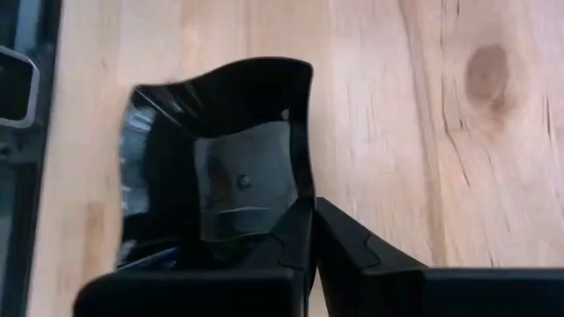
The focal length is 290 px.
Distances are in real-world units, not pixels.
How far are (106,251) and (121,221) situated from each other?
19 millimetres

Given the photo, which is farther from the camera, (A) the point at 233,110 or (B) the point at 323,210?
(A) the point at 233,110

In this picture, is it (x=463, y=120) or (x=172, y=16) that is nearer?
(x=463, y=120)

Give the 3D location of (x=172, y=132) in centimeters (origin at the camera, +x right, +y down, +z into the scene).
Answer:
(-5.9, -1.4, 14.7)

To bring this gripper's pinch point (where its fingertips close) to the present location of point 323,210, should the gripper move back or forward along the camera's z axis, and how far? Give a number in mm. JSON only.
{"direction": "back", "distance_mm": 18}

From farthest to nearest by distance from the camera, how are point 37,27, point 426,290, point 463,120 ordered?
point 37,27
point 463,120
point 426,290

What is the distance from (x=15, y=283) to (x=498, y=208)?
261mm

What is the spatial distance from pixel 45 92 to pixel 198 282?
21.8cm

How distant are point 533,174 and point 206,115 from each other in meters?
0.144

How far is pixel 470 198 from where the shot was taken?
0.118 m

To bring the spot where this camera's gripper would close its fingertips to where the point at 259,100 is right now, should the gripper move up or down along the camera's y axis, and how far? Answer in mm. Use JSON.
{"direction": "up", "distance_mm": 46}

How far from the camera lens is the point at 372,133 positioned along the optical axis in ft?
0.432

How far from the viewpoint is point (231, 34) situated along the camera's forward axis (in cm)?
15.8

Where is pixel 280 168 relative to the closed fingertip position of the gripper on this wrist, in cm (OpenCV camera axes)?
(-1.3, -1.4, 2.4)

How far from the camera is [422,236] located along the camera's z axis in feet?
0.396

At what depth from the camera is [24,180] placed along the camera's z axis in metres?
0.179

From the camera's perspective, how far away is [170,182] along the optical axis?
14.6cm

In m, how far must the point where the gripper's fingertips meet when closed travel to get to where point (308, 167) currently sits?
0.027

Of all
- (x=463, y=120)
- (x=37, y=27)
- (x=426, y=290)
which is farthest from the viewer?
(x=37, y=27)

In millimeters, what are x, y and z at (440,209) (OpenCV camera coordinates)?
(65, 21, 120)

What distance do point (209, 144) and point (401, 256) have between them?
10.8 centimetres

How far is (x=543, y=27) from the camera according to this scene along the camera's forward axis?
0.120 metres

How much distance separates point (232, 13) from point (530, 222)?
0.173 meters

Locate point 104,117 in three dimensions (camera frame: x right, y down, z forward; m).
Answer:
(-0.111, -0.025, 0.172)

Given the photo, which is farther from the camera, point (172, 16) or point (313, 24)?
point (172, 16)

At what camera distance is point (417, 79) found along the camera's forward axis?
0.427ft

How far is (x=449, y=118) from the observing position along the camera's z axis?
12.4 cm
